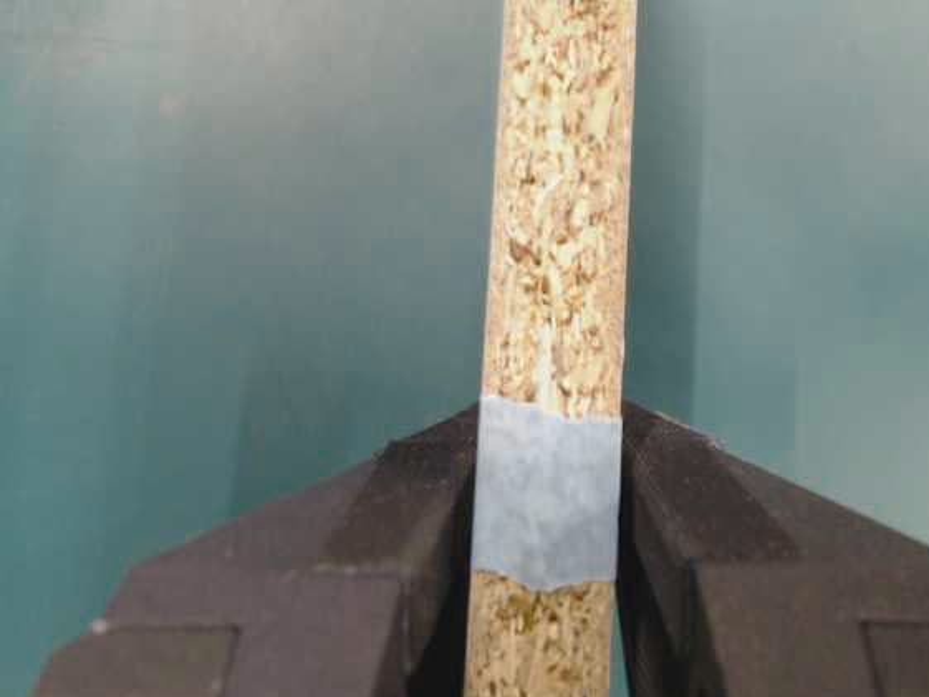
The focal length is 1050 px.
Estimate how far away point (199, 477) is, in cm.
12.9
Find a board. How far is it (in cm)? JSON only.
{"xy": [562, 217], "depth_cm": 11.1}
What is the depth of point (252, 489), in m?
0.13
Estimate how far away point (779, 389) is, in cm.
13.6
